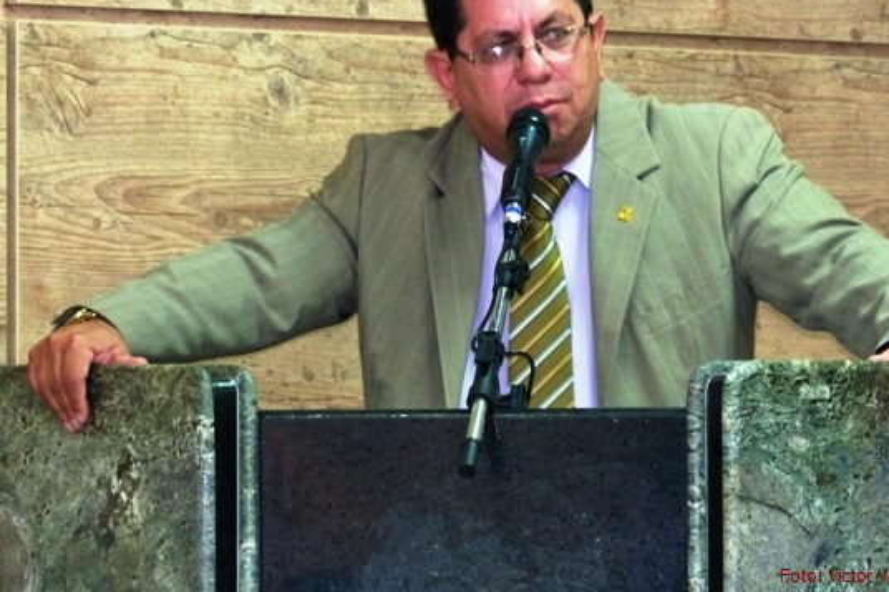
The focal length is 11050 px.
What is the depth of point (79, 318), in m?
11.599
